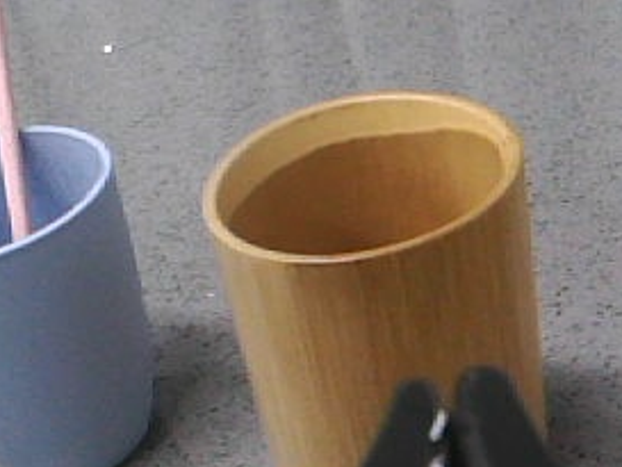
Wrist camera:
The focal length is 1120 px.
Length of the straight line joining pixel <183, 449> and pixel <7, 181>? (in millimetres) Reply in plain English. Between pixel <183, 449> and pixel <7, 181>, the distance is 108 mm.
From where the camera stands, is pixel <349, 431> or pixel <481, 94> closer? Reply in plain English. Comparing pixel <349, 431> and pixel <481, 94>, the smaller distance from the camera belongs to pixel <349, 431>.
For pixel <288, 269> and pixel <550, 142>, which is farther from the camera? Reply in plain English. Comparing pixel <288, 269> with pixel <550, 142>, the object at greater depth is pixel <550, 142>.
Figure out whether pixel <297, 367> or pixel <7, 181> is nearer the camera. Reply in plain English. Between pixel <7, 181> and pixel <297, 367>, the lens is nearest to pixel <297, 367>.
Estimate depth: pixel <183, 449>. (in millimetres) Reply in plain English. Pixel <183, 449> appears at a camera distance of 401 mm.
